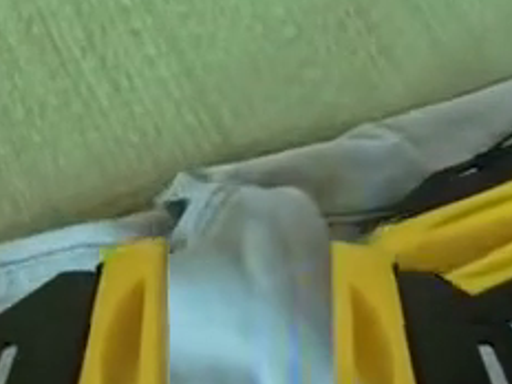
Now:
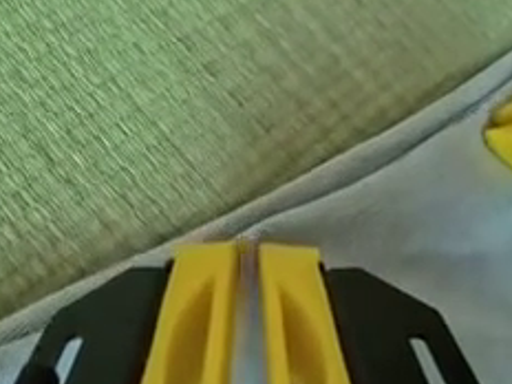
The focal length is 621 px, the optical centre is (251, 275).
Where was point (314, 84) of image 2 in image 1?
[439, 7]
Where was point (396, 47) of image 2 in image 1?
[479, 7]
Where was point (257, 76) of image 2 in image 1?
out of view
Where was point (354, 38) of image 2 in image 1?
out of view
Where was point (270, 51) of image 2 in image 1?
out of view
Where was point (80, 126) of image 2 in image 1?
out of view
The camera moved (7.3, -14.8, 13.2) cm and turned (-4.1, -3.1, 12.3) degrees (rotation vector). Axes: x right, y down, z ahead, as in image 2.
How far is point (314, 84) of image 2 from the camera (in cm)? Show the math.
In image 1: (439, 7)
Lens distortion: too large to triangulate
Estimated depth: about 20.1 cm
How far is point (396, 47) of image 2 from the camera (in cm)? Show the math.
In image 1: (479, 7)
Lens distortion: too large to triangulate
Estimated depth: about 22.1 cm
